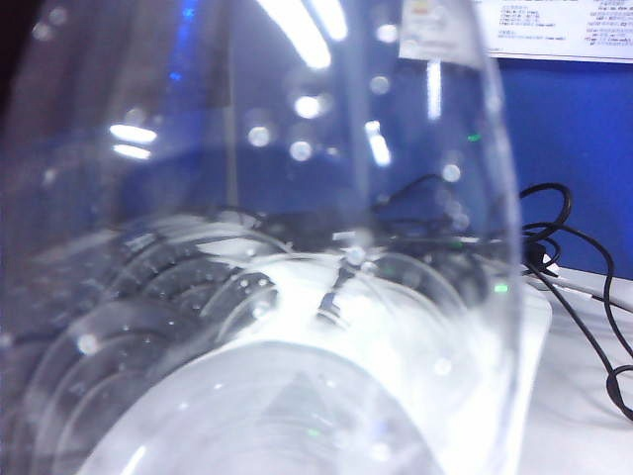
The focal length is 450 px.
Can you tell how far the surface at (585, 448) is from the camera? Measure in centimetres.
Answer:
28.8
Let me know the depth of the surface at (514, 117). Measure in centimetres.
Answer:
53.8
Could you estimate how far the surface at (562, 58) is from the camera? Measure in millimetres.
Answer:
499
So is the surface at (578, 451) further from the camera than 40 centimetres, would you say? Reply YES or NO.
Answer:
NO
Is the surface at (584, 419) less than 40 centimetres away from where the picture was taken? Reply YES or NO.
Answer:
YES
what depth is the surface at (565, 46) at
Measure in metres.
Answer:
0.493
